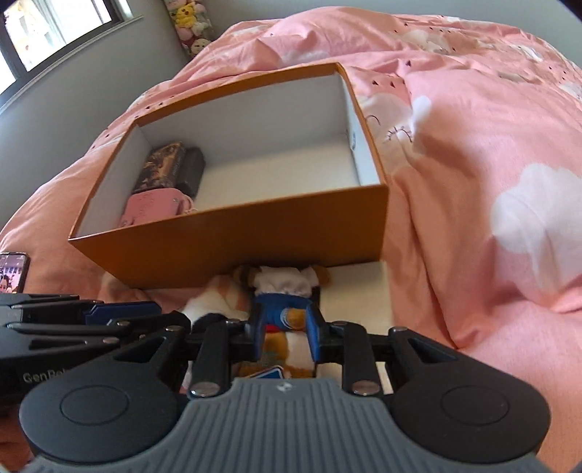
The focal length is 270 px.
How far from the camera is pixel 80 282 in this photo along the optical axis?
253 millimetres

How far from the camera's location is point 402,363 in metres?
0.070

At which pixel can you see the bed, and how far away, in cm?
(473, 182), 20.8 cm

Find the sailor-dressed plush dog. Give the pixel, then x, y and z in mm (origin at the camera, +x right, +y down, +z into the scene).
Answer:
[287, 320], at (1, 50, 181)

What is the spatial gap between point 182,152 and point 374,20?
0.588 metres

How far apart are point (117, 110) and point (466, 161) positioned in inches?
68.36

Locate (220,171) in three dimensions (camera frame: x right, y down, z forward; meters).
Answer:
(-0.094, -0.106, 0.375)

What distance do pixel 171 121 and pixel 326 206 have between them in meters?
0.287

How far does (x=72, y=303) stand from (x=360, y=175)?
301 mm

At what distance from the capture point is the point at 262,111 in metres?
0.328

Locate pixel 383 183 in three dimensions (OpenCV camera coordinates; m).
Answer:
(0.060, -0.038, 0.158)

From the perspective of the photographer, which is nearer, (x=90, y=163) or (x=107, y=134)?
(x=90, y=163)

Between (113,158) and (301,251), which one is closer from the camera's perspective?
(301,251)

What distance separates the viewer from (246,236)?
0.198m

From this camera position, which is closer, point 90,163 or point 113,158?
point 113,158

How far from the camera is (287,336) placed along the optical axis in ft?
0.603

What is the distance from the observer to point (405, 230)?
25.4cm

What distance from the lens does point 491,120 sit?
0.201 meters

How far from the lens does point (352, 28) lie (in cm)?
46.9
